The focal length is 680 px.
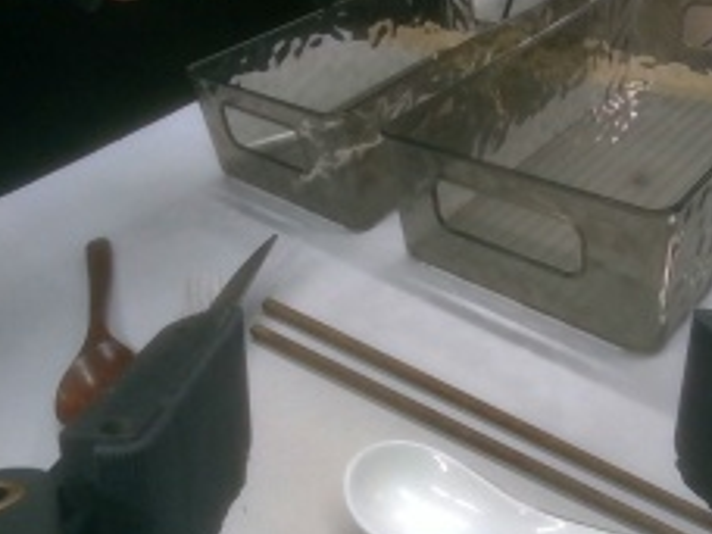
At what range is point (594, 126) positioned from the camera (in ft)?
1.479

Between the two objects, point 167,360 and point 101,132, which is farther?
point 101,132

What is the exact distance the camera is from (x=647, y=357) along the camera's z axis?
0.942ft

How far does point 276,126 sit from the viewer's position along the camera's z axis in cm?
41.4

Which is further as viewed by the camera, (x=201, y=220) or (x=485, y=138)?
(x=201, y=220)

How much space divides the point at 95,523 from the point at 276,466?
0.225 metres

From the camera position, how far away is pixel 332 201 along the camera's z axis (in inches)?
16.22

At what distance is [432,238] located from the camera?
353 mm

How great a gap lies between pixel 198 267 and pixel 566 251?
21.5 centimetres

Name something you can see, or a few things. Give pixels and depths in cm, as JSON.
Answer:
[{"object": "white spoon", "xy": [491, 523], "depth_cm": 23.1}]

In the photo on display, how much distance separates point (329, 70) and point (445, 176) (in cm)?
25.6

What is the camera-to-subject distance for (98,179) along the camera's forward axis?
536 millimetres

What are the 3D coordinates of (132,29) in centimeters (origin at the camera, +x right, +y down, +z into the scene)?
(-41.5, -44.3, 132.3)

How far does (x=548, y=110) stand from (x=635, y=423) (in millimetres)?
237

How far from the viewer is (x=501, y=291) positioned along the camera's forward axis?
13.19 inches

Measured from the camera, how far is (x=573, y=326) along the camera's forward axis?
309 mm

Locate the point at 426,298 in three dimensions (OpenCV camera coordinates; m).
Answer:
(0.037, 0.016, 0.350)

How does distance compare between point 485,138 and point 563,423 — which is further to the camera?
point 485,138
